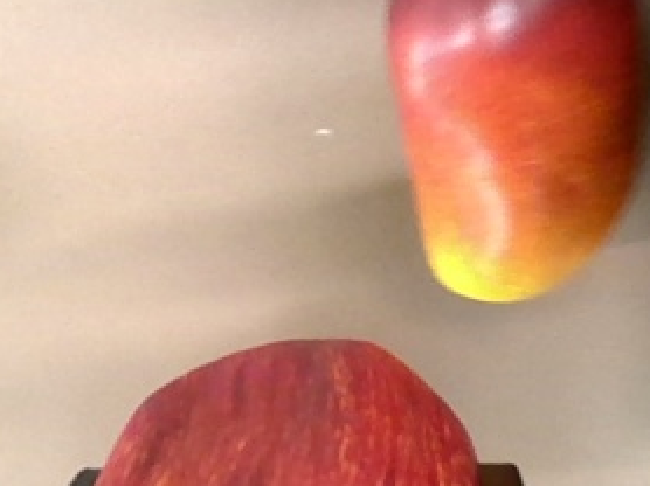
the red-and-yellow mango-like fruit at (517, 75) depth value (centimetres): 20.4
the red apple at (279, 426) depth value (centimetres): 13.9
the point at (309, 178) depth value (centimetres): 28.4
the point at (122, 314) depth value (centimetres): 31.7
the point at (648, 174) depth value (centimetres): 27.1
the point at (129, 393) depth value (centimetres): 33.3
